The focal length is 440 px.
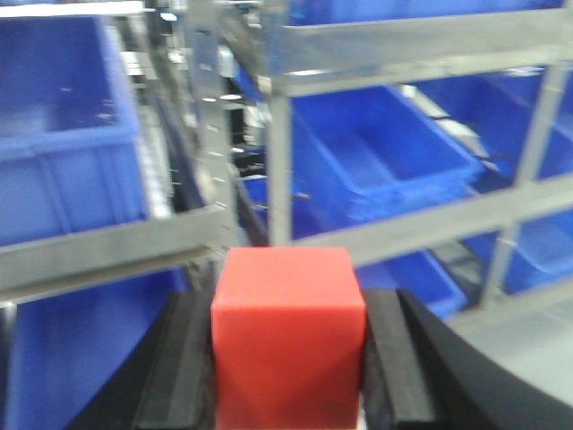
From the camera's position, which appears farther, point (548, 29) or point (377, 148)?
point (377, 148)

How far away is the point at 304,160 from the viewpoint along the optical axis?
105.2 cm

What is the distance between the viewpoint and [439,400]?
7.6cm

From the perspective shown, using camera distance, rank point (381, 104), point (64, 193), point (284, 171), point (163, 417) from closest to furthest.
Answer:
point (163, 417), point (64, 193), point (284, 171), point (381, 104)

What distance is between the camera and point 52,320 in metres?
0.961

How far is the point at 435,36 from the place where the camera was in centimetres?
72.3

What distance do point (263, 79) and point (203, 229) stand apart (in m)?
0.247

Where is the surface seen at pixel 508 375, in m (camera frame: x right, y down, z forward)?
(0.037, 0.029, 0.076)

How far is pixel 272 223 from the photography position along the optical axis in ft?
2.710

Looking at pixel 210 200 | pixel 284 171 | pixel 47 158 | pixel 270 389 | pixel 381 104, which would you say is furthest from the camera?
pixel 381 104

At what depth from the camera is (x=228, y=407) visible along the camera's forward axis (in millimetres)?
99

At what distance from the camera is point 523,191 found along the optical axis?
1.055 meters

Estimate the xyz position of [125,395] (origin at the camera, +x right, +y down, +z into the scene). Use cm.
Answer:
(-2.7, 3.3, 7.6)

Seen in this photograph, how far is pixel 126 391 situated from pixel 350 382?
4.7cm

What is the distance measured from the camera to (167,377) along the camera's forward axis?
0.080 m

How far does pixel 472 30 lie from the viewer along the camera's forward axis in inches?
29.23

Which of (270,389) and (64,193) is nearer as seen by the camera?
(270,389)

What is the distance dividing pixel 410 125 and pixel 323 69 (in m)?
0.573

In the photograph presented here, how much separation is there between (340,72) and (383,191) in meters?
0.327

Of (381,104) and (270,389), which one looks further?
(381,104)

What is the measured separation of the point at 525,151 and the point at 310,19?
613 millimetres

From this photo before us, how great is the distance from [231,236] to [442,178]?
0.502m

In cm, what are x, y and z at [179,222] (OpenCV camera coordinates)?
(-15.6, 3.2, 65.4)
